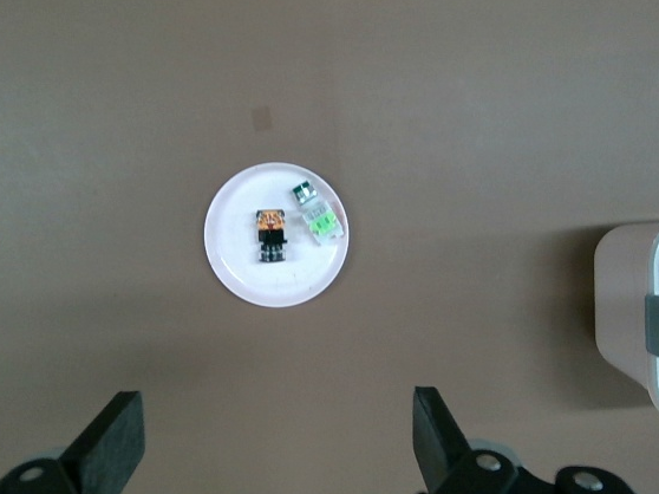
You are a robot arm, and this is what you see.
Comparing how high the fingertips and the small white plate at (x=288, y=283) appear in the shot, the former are lower.
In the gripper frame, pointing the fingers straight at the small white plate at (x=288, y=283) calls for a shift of 0.7 inches left and 2.0 inches down.
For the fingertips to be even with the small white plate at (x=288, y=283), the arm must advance 17.3 inches.
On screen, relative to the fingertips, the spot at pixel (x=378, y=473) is lower.
